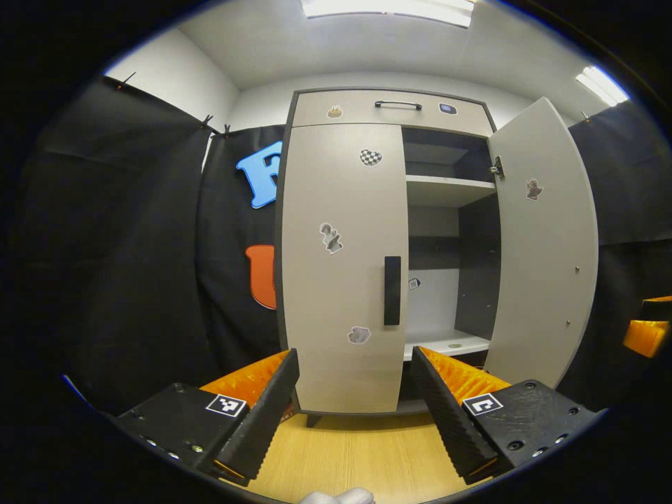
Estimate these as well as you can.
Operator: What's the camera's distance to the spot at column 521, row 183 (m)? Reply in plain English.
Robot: Depth: 0.307 m.
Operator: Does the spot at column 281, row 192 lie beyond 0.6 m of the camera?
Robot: no
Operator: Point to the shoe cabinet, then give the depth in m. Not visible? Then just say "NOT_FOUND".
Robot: column 362, row 245, 0.425 m
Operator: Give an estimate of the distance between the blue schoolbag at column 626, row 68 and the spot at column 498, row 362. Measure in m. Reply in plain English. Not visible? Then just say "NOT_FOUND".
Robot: NOT_FOUND
